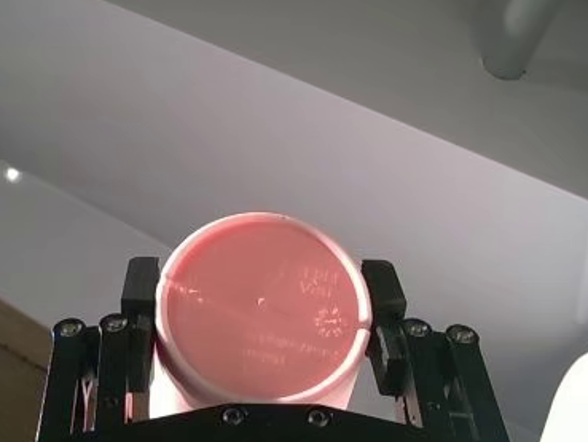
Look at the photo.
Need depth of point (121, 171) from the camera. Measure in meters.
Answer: Approximately 1.009 m.
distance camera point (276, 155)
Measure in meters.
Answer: Approximately 0.809 m.
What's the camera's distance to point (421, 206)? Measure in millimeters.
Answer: Approximately 757 mm.
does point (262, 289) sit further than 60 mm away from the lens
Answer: Yes.
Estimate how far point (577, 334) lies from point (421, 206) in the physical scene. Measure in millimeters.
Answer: Approximately 253 mm.
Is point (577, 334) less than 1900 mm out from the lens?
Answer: Yes.
